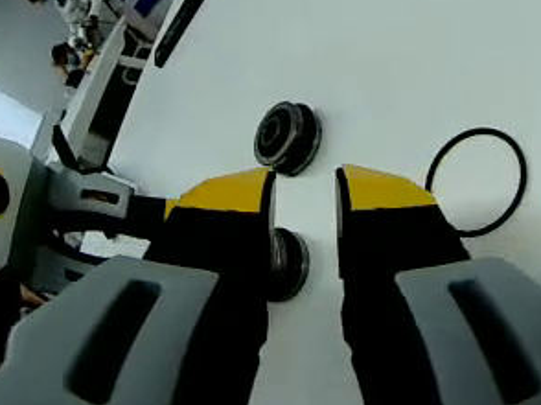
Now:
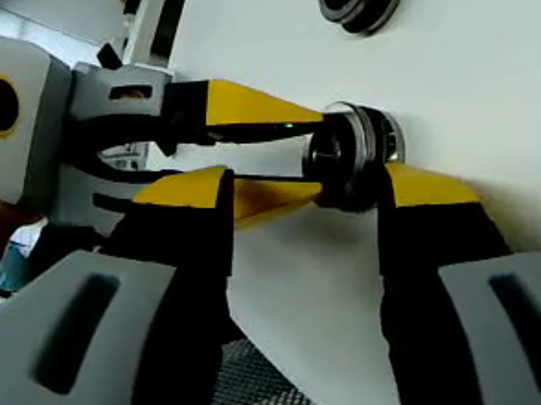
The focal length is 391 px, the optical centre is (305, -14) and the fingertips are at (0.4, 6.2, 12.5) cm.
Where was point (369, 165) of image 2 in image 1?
[281, 270]
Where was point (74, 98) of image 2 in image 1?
[49, 191]
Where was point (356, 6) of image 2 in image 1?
[281, 158]
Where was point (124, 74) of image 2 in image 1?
[94, 180]
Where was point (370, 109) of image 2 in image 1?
[286, 231]
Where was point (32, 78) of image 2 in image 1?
[19, 173]
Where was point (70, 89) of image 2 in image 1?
[46, 182]
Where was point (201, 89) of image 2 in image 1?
[159, 203]
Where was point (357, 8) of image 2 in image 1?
[282, 159]
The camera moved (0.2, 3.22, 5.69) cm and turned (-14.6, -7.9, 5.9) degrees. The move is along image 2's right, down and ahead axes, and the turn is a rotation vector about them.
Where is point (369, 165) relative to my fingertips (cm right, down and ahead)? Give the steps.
In image 1: (281, 270)
Lens distortion: too large to triangulate
Depth: about 12.1 cm
Right of the camera: about 2.1 cm
Down from the camera: about 6.0 cm
From the fingertips = (right, down, depth) - fingertips = (2.1, 6.0, 12.1) - (0.4, 6.2, 12.5) = (1.7, -0.2, -0.4) cm
Would the fingertips close on that exact spot? yes
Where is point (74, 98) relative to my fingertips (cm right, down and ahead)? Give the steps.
In image 1: (49, 191)
Lens distortion: too large to triangulate
Depth: about 16.1 cm
Right of the camera: about -11.3 cm
Down from the camera: about 5.4 cm
From the fingertips = (right, down, depth) - fingertips = (-11.3, 5.4, 16.1) - (0.4, 6.2, 12.5) = (-11.7, -0.8, 3.6) cm
Would the fingertips close on that exact spot? no
